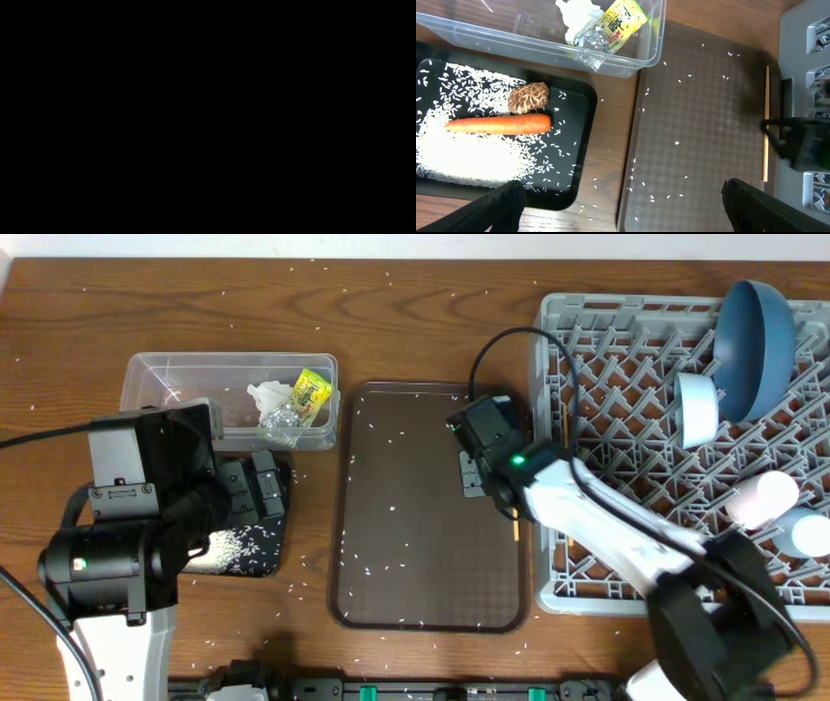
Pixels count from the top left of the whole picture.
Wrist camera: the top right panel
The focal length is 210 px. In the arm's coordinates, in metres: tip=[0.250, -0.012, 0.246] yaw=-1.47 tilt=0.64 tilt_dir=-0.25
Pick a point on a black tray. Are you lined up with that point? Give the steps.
Black tray: at (578, 162)
Going straight down, the gripper lands at: (585, 157)
Error right in the picture ~ -0.010 m
Error up in the picture ~ -0.007 m
Picture right, in the arm's axes = (cos(yaw), sin(yaw)) = (cos(-1.47), sin(-1.47)) = (0.101, -0.995)
Picture up, in the arm's axes = (-sin(yaw), cos(yaw)) = (0.995, 0.101)
Move = error right * picture right + error up * picture up = -0.010 * (0.101, -0.995) + (-0.007) * (0.995, 0.101) = (-0.008, 0.009) m
New position = tip + move = (0.250, -0.012) + (-0.008, 0.009) = (0.242, -0.003) m
Length of the move = sqrt((-0.008)**2 + 0.009**2) = 0.012 m
Lined up (within 0.02 m)? 0.012 < 0.02, so yes
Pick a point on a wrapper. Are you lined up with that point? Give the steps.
Wrapper: at (585, 32)
Going straight down, the gripper lands at: (585, 157)
Error right in the picture ~ -0.009 m
Error up in the picture ~ 0.188 m
Picture right, in the arm's axes = (cos(yaw), sin(yaw)) = (cos(-1.47), sin(-1.47)) = (0.101, -0.995)
Picture up, in the arm's axes = (-sin(yaw), cos(yaw)) = (0.995, 0.101)
Move = error right * picture right + error up * picture up = -0.009 * (0.101, -0.995) + 0.188 * (0.995, 0.101) = (0.186, 0.028) m
New position = tip + move = (0.250, -0.012) + (0.186, 0.028) = (0.436, 0.016) m
Length of the move = sqrt(0.186**2 + 0.028**2) = 0.188 m
Lined up (within 0.02 m)? 0.188 >= 0.02, so no
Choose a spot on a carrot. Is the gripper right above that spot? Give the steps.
Carrot: at (501, 124)
Going straight down, the gripper lands at: (585, 157)
Error right in the picture ~ -0.120 m
Error up in the picture ~ 0.047 m
Picture right, in the arm's axes = (cos(yaw), sin(yaw)) = (cos(-1.47), sin(-1.47)) = (0.101, -0.995)
Picture up, in the arm's axes = (-sin(yaw), cos(yaw)) = (0.995, 0.101)
Move = error right * picture right + error up * picture up = -0.120 * (0.101, -0.995) + 0.047 * (0.995, 0.101) = (0.035, 0.124) m
New position = tip + move = (0.250, -0.012) + (0.035, 0.124) = (0.285, 0.112) m
Length of the move = sqrt(0.035**2 + 0.124**2) = 0.129 m
Lined up (within 0.02 m)? 0.129 >= 0.02, so no
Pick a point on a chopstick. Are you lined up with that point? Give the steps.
Chopstick: at (767, 109)
Going straight down, the gripper lands at: (585, 157)
Error right in the picture ~ 0.358 m
Error up in the picture ~ 0.094 m
Picture right, in the arm's axes = (cos(yaw), sin(yaw)) = (cos(-1.47), sin(-1.47)) = (0.101, -0.995)
Picture up, in the arm's axes = (-sin(yaw), cos(yaw)) = (0.995, 0.101)
Move = error right * picture right + error up * picture up = 0.358 * (0.101, -0.995) + 0.094 * (0.995, 0.101) = (0.130, -0.347) m
New position = tip + move = (0.250, -0.012) + (0.130, -0.347) = (0.380, -0.359) m
Length of the move = sqrt(0.130**2 + (-0.347)**2) = 0.371 m
Lined up (within 0.02 m)? 0.371 >= 0.02, so no
